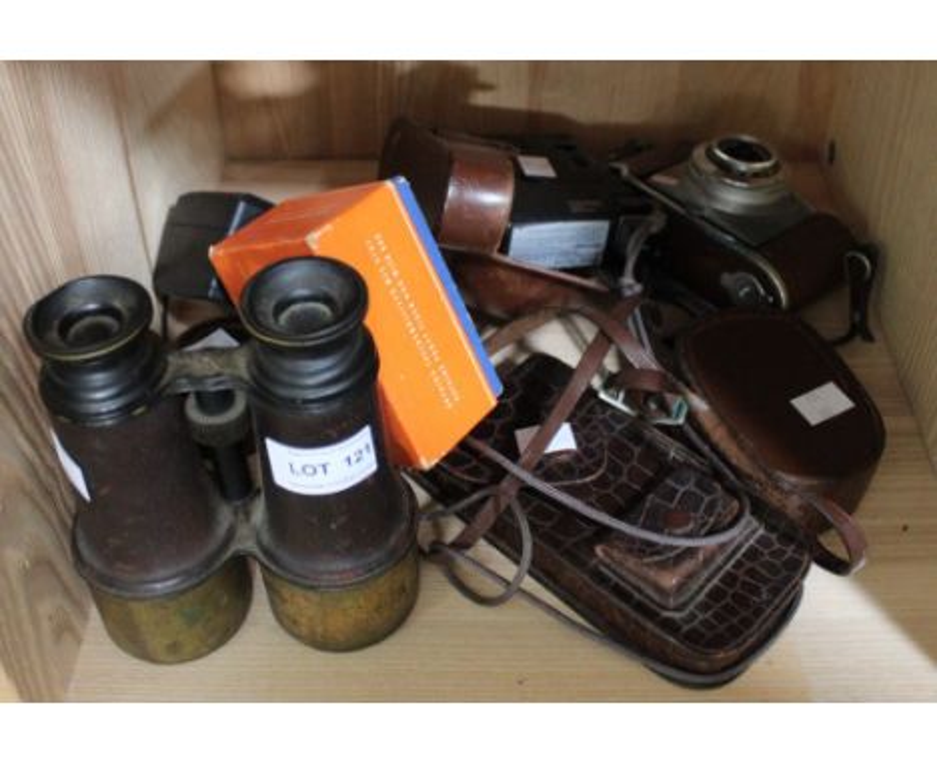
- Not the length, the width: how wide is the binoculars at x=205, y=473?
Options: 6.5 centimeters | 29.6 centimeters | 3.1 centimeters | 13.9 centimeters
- 13.9 centimeters
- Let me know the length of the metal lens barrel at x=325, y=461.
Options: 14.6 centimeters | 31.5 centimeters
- 14.6 centimeters
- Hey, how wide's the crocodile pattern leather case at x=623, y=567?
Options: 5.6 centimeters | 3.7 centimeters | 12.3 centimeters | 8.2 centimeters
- 8.2 centimeters
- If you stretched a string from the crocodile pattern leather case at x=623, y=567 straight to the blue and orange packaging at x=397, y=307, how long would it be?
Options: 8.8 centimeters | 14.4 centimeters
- 14.4 centimeters
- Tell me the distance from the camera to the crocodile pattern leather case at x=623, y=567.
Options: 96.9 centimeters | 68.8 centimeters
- 68.8 centimeters
